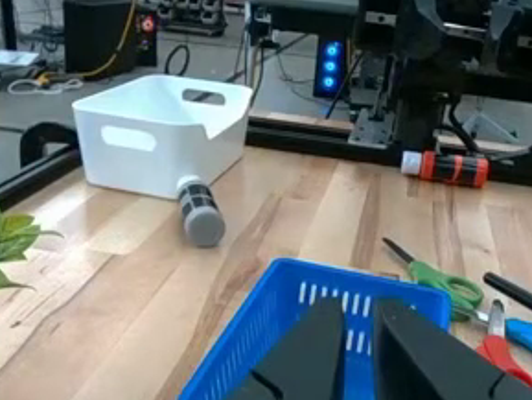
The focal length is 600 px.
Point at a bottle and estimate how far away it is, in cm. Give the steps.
Position in the image: (457, 170)
Edges: (401, 163), (486, 173)
Size in pixels = sqrt((486 - 401)^2 + (173 - 163)^2) = 86 px
Real size: about 10.0 cm
Depth = focal length * real size / size in pixels = 600 * 10.0 / 86 = 69.8 cm
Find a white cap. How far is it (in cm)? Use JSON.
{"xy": [413, 157], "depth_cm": 71.5}
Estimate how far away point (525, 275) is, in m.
0.520
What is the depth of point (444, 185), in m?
0.712
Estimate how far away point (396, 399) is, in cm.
9.0
